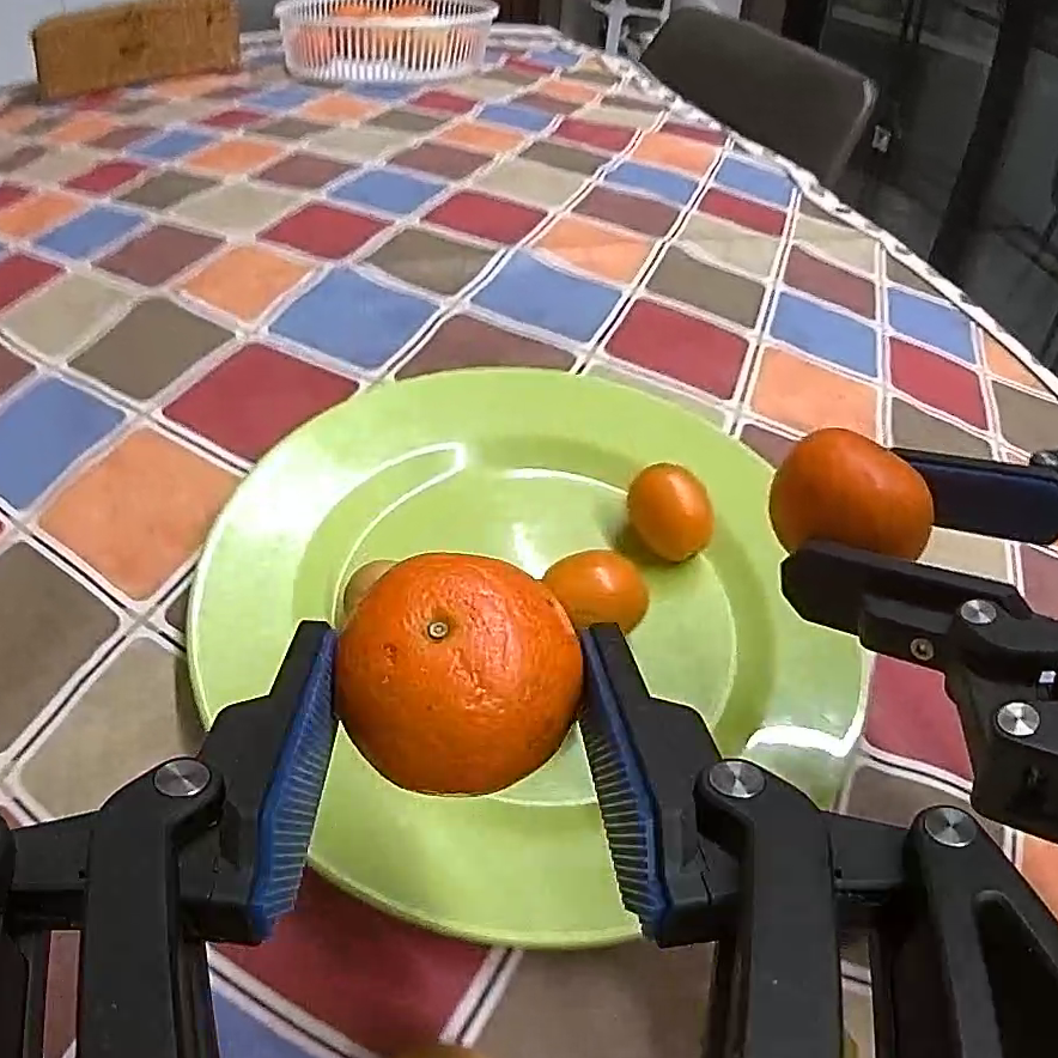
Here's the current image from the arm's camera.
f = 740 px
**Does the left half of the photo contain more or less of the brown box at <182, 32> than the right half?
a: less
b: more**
b

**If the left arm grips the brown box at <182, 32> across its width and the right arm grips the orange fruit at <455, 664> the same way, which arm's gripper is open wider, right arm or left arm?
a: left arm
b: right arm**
a

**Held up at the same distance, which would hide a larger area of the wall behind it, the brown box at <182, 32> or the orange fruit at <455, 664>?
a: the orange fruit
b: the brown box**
b

